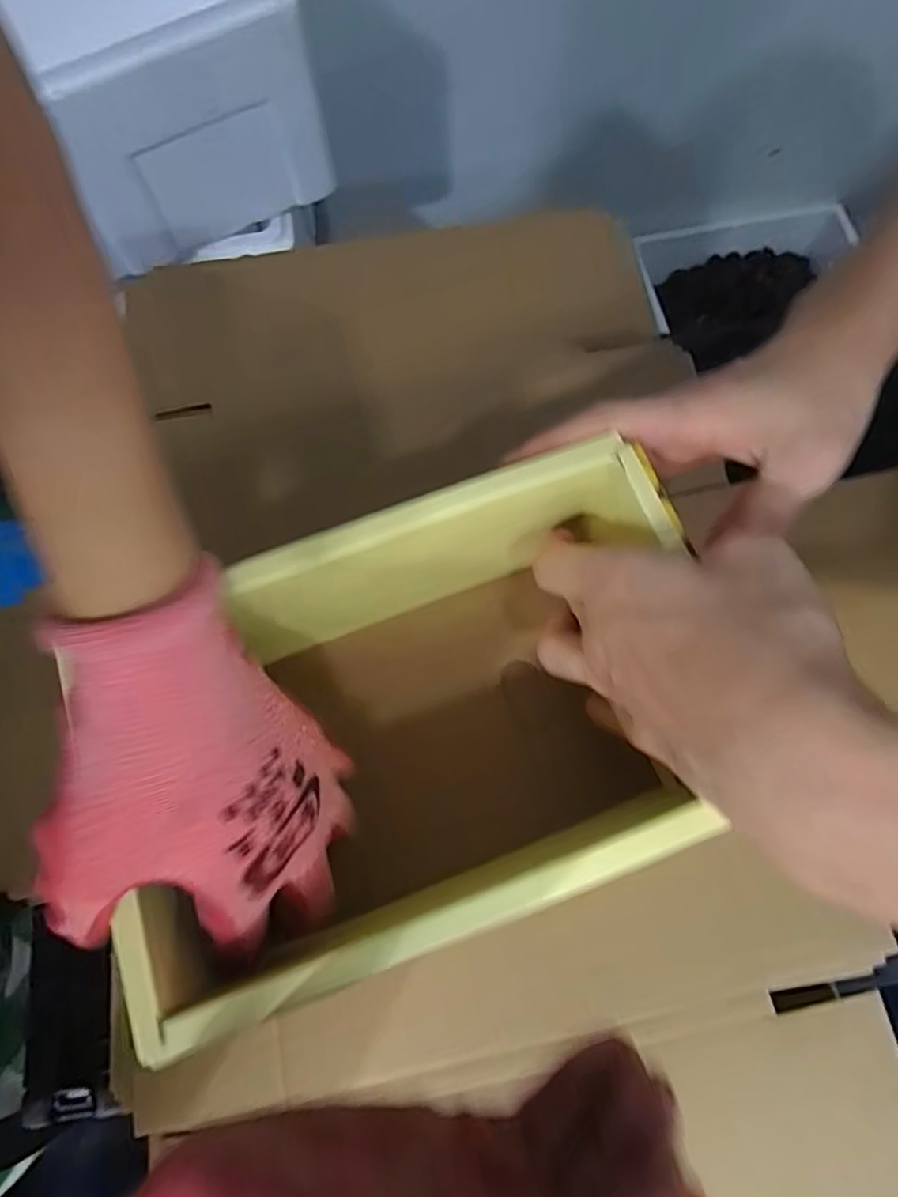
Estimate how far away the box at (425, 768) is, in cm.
26.9
